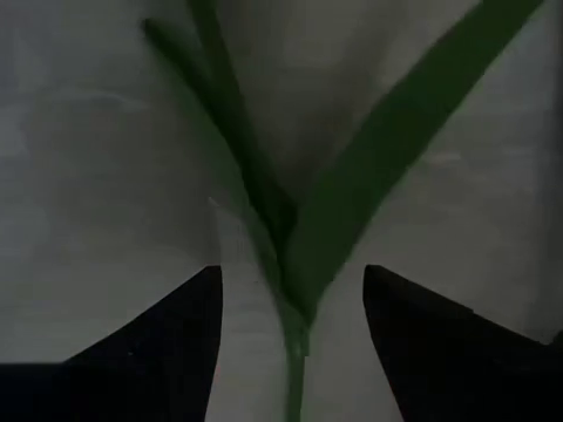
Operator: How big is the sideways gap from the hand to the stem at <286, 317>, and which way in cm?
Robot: 0.1 centimetres left
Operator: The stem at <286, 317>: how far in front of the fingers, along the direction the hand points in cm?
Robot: 1.5 centimetres
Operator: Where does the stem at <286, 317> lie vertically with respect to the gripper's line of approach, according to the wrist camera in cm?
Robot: 2.3 centimetres down
